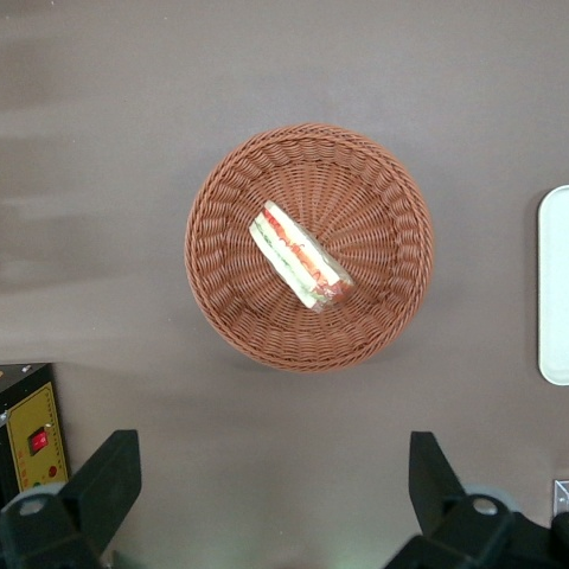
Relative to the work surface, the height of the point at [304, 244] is 91 millimeters.
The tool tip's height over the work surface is 443 millimeters.
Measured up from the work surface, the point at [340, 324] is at 16 millimeters.
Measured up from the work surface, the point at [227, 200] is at 24 millimeters.
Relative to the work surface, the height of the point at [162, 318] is 0 millimeters.
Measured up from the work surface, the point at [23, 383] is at 65 millimeters.
